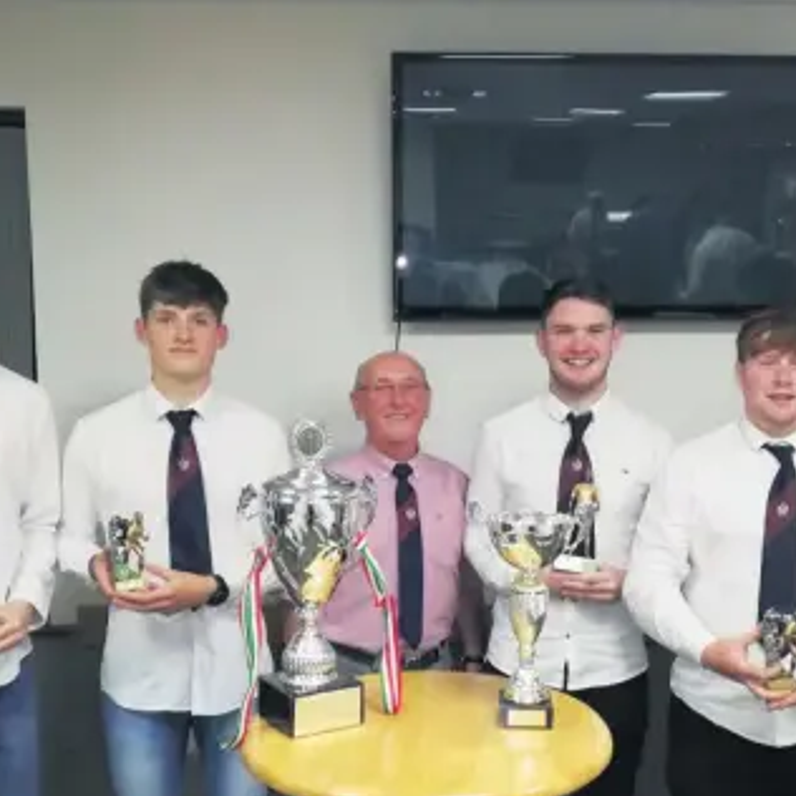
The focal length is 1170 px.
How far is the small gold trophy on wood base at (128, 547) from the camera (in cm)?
233.0
